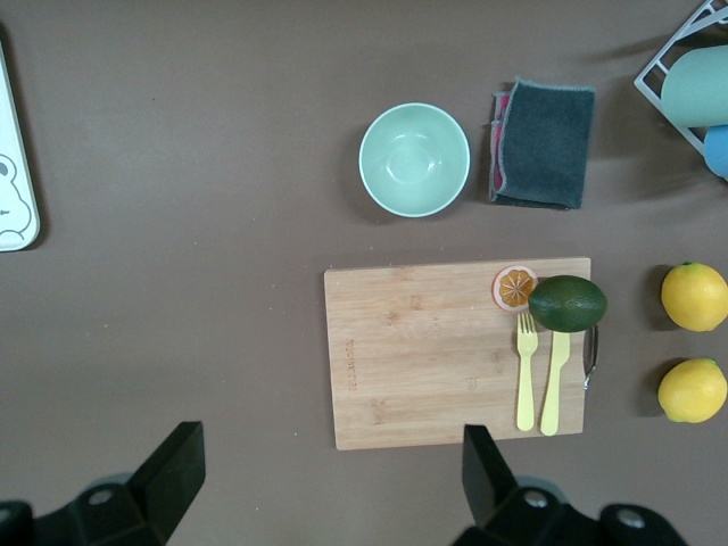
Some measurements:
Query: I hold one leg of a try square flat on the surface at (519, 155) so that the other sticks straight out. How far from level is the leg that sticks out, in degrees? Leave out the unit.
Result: 73
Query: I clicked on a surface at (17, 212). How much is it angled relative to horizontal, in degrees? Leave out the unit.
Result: 2
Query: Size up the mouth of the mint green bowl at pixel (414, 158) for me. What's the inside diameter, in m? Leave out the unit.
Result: 0.110
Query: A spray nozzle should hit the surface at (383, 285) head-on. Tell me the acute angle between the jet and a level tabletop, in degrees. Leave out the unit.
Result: 89
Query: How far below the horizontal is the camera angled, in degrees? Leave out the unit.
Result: 80
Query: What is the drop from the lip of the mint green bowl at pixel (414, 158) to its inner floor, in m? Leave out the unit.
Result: 0.038
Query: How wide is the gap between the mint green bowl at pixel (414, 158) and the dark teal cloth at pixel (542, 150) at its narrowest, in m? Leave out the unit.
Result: 0.032
